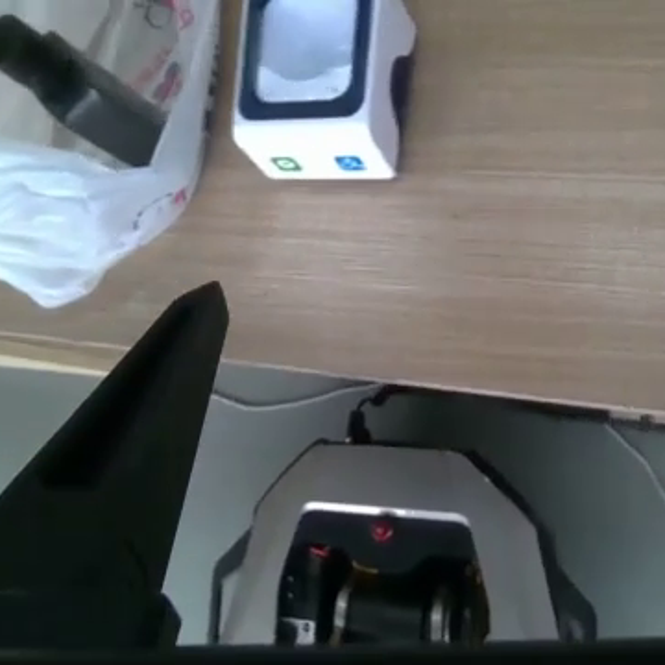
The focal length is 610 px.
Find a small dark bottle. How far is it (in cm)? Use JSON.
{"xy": [89, 100], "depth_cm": 37.4}
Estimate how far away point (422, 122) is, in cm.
39.3
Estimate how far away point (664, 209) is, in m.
0.34
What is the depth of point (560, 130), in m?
0.37
